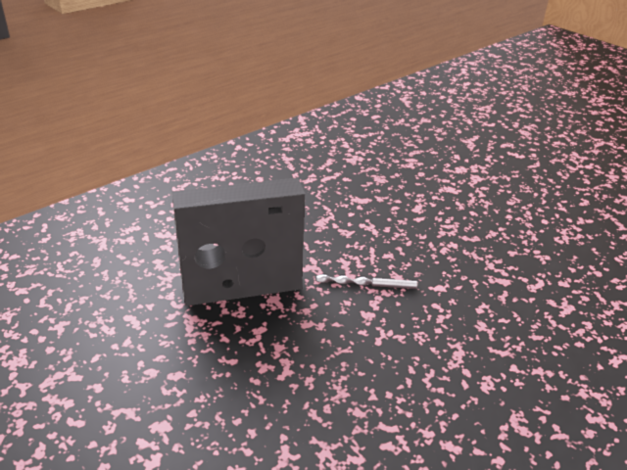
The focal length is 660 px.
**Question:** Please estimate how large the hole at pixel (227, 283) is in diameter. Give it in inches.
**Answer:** 0.4

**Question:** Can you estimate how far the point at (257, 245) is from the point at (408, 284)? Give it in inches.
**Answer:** 5.5

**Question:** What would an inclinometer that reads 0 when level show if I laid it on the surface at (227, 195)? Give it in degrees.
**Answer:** 0

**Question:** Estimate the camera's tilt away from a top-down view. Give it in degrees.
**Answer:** 53

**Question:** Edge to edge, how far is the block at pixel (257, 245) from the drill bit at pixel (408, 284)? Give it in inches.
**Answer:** 0.6

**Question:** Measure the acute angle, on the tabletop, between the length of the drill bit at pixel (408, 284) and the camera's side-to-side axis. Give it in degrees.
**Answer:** 4

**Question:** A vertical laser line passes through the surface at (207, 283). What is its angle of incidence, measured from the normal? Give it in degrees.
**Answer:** 90

